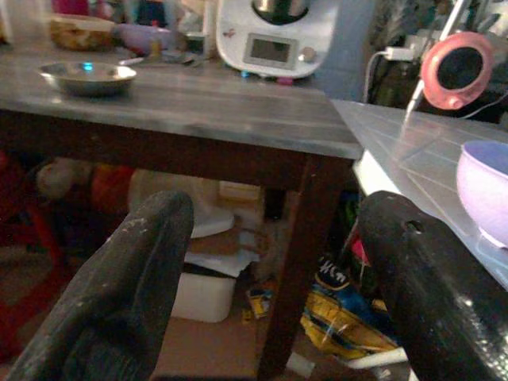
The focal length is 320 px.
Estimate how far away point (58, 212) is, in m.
1.003
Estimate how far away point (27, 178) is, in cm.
78.9
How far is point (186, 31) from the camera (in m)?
0.892
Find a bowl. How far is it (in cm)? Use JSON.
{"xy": [105, 82], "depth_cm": 45.0}
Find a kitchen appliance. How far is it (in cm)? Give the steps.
Position in the image: (279, 39)
Endpoints: (217, 38), (332, 38)
Span in pixels = 332 - 217 = 115 px
Real span ≈ 27.0 cm
Distance = focal length × real span / span in pixels = 320 × 27.0 / 115 = 75.1 cm
